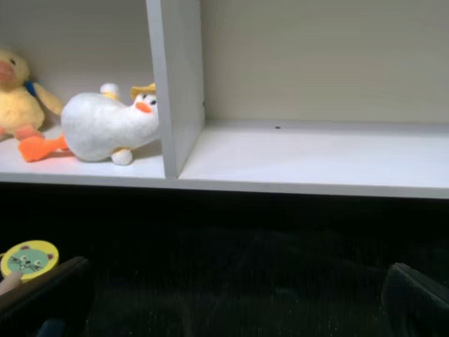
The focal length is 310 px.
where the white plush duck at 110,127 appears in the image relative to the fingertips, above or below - above
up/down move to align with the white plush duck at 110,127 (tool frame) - down 3.8cm
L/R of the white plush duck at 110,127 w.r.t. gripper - left
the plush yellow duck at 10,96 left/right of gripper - left
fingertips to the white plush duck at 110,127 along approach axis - 22.9cm
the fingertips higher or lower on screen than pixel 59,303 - higher
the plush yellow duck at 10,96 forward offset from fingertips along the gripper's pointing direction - 30.9cm
